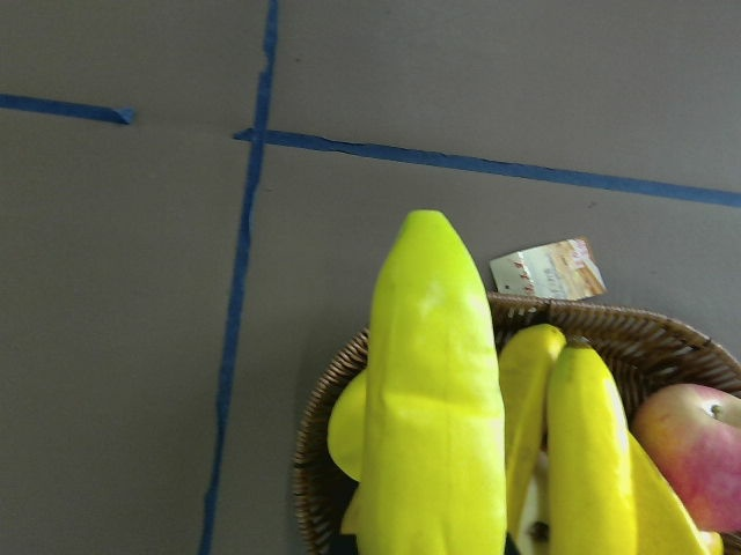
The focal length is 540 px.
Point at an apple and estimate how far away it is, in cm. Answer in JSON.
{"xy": [682, 444], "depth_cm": 30.3}
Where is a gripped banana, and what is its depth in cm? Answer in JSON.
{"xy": [434, 405], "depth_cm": 11.2}
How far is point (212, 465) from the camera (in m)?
0.375
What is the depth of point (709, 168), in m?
0.389
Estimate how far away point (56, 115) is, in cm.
38.0
